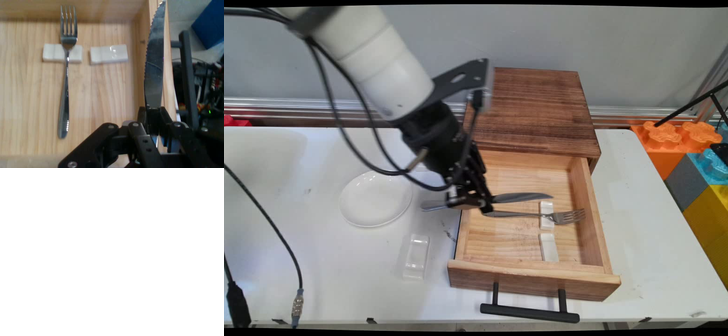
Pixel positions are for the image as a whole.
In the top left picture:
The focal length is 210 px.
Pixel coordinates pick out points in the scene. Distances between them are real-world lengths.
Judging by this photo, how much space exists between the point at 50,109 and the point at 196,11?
108.2 cm

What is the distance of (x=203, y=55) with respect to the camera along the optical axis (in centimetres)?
110.0

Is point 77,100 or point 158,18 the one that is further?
point 77,100

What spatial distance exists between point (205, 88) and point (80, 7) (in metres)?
0.507

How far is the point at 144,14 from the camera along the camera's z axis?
0.397m

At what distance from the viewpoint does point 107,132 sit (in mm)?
132

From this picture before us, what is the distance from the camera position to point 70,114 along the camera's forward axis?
40.0 centimetres

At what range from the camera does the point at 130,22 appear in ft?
1.489

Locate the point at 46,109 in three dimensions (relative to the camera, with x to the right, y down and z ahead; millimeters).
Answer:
(-124, 49, 400)

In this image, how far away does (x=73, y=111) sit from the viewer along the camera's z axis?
401 millimetres

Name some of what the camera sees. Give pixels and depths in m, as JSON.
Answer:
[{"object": "serrated knife", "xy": [155, 67], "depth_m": 0.176}, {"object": "fork", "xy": [67, 73], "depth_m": 0.412}]

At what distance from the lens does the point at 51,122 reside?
1.295 ft

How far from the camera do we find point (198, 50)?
43.59 inches

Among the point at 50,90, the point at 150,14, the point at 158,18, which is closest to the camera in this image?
the point at 158,18

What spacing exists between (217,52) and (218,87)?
483 mm

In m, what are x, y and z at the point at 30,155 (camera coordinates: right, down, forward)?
(-0.143, 0.127, 0.376)

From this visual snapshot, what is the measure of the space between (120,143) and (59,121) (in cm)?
28.1

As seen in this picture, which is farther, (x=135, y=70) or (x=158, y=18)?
(x=135, y=70)
